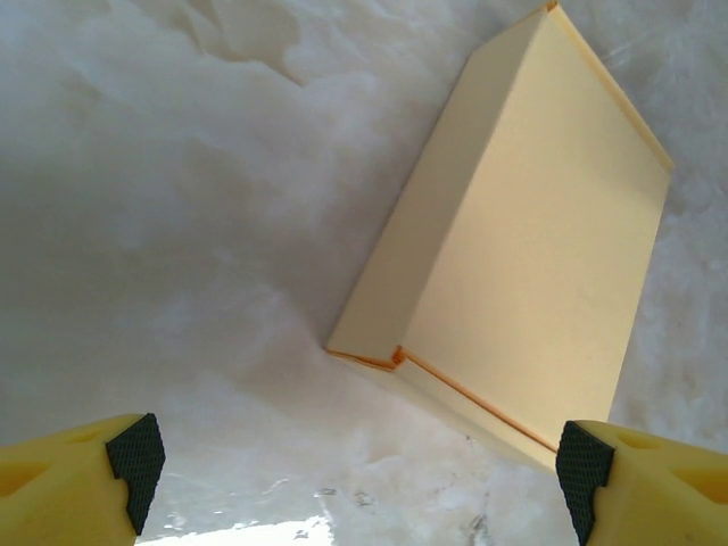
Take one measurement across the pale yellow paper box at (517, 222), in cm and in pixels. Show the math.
Actual size ≈ 10.7 cm
Edges: (414, 171), (641, 284)
Size in pixels = √((641 − 414)² + (284 − 171)²) = 254 px
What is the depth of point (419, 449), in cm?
17.4
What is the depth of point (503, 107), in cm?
15.0
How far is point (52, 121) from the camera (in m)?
0.118
